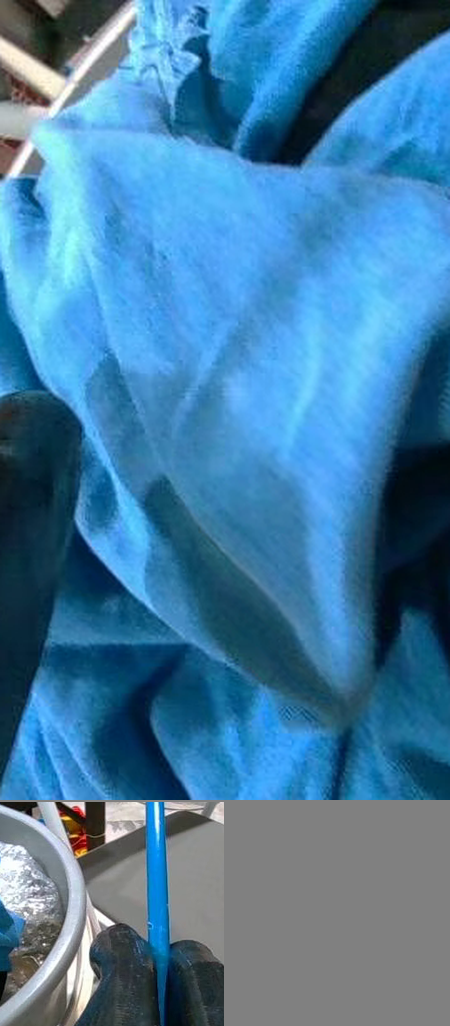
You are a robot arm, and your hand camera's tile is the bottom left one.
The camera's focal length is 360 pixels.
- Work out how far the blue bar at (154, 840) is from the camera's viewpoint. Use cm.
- 12cm.
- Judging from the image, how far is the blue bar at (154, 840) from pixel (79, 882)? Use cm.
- Somewhere around 21cm.
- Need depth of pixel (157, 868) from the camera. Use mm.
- Its depth is about 111mm.
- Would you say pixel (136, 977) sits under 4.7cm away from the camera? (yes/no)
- no
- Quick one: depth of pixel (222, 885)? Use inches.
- That's 25in.
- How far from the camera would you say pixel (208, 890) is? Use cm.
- Roughly 62cm from the viewpoint.
